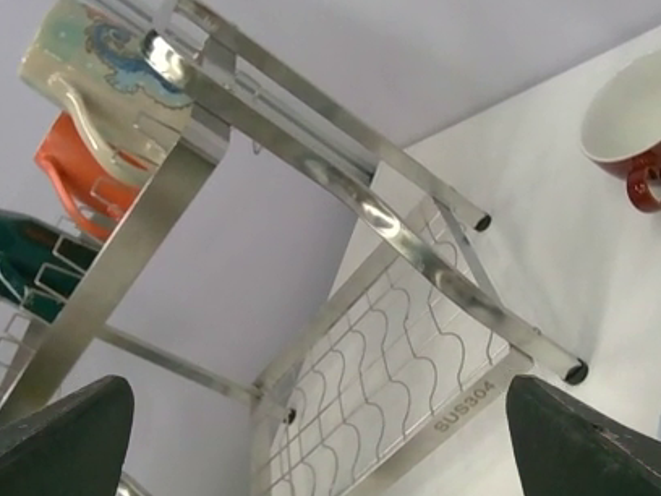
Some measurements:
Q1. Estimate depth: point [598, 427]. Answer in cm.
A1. Point [598, 427] sits about 10.6 centimetres away.

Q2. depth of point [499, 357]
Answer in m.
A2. It's 0.522 metres away.

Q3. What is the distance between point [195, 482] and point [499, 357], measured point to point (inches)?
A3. 21.0 inches

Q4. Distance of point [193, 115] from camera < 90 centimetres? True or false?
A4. true

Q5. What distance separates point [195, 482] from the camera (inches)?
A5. Its depth is about 34.1 inches.

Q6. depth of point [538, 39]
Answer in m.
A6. Depth: 0.755 metres.

